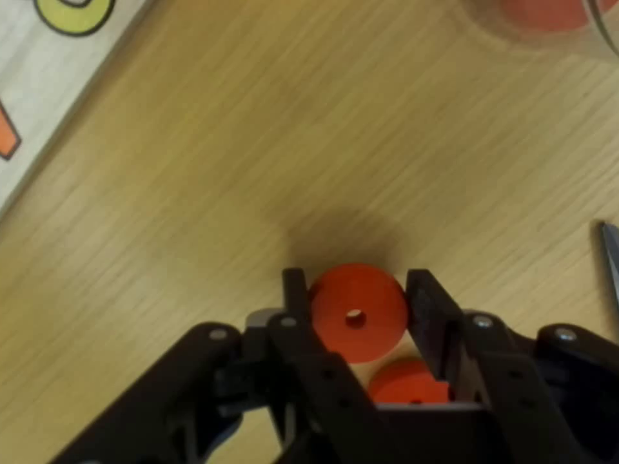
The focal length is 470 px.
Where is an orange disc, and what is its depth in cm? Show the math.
Position in the image: (357, 298)
Endpoints: (355, 264), (363, 361)
Apparent size = √((363 − 355)² + (361 − 264)²) = 97 px
Actual size ≈ 3.5 cm
Distance = focal length × actual size / apparent size = 470 × 3.5 / 97 = 17.0 cm
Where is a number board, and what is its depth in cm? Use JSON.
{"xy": [28, 47], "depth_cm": 13.6}
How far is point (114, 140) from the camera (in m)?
0.16
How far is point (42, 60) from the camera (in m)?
0.14
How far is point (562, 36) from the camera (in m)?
0.15
